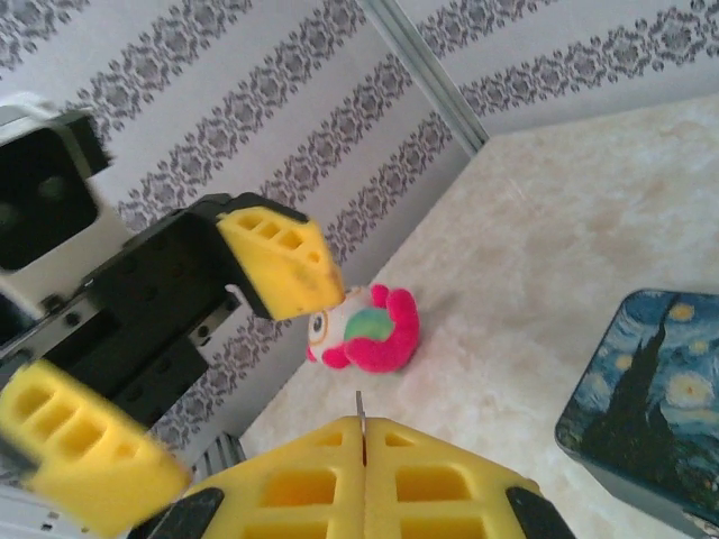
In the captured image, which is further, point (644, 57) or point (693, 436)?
point (644, 57)

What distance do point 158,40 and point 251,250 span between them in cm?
61.4

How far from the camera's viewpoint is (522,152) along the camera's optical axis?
2.347 ft

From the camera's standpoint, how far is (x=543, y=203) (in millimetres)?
586

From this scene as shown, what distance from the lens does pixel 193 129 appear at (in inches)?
26.81

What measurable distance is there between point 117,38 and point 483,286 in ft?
2.013

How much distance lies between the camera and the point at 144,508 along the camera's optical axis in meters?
0.122

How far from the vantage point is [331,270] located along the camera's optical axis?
0.171m

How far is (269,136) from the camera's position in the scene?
73.1cm

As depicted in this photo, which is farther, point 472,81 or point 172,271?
point 472,81

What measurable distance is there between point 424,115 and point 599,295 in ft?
1.779

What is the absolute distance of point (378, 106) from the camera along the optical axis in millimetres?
804

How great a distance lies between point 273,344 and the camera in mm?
783

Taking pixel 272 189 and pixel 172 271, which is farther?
pixel 272 189

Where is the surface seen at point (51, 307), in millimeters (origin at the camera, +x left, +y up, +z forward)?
(119, -13, 169)

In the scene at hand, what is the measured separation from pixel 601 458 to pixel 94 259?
283mm

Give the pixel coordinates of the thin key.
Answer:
(360, 408)

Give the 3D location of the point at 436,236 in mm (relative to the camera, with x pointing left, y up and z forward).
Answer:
(-125, 62, 724)
